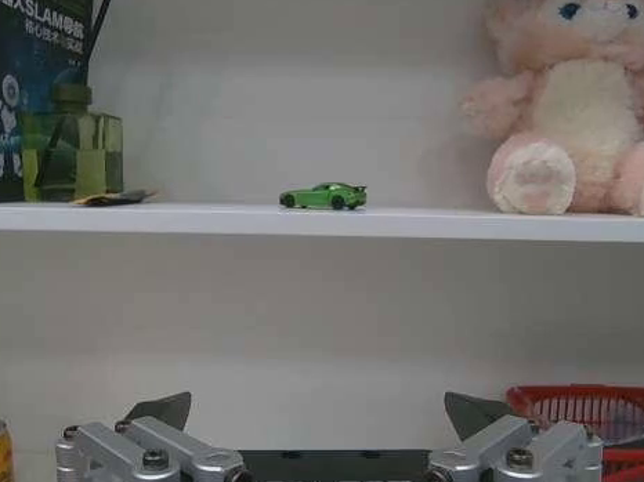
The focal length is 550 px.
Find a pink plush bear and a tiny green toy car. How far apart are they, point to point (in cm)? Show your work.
Pink plush bear: at (582, 35), depth ≈ 53.3 cm
Tiny green toy car: at (326, 195), depth ≈ 49.6 cm
Gap across the image ≈ 30.3 cm
Depth gap = 53.3 − 49.6 = 3.7 cm
Distance = √(gap across the image² + depth gap²) = √(30.3² + 3.7²) = 30.5 cm
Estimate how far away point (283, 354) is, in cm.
71.4
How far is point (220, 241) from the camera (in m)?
0.688
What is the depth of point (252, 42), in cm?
64.6
